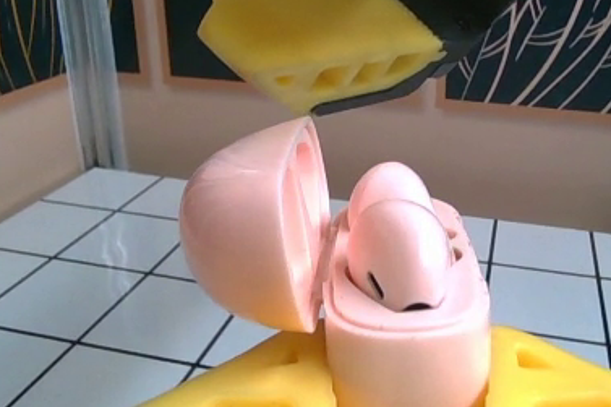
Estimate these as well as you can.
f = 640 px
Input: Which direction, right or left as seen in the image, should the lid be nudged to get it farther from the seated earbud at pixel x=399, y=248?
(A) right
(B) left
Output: (B)
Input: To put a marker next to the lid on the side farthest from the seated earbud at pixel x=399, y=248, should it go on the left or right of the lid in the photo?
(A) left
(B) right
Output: (A)
